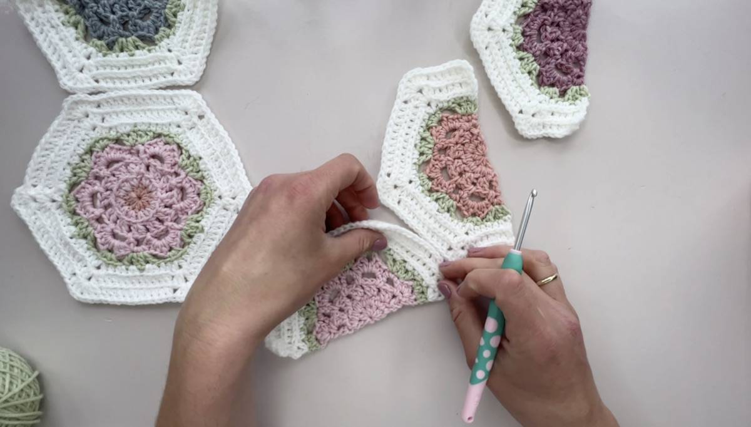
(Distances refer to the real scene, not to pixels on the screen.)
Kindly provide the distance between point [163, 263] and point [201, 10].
Roughly 6.3 inches in a straight line.
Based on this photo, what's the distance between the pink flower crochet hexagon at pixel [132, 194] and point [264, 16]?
I'd say 5.5 inches.
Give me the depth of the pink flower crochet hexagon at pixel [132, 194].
I'd say 15.2 inches.
